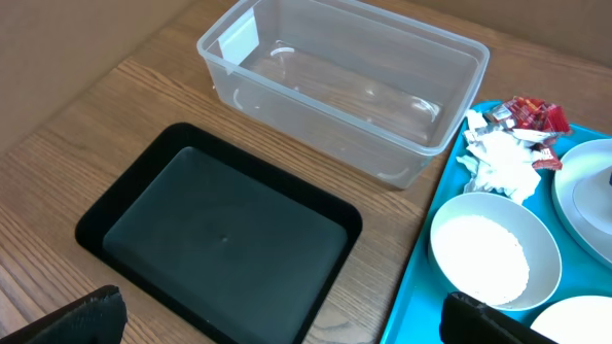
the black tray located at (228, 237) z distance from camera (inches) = 15.4
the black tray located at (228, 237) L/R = left
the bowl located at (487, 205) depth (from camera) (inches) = 14.2
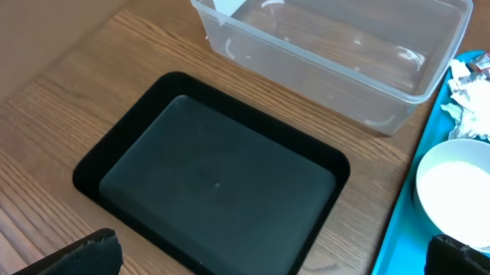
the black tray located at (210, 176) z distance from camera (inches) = 15.5
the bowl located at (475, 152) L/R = right
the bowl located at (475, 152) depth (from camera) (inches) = 14.1
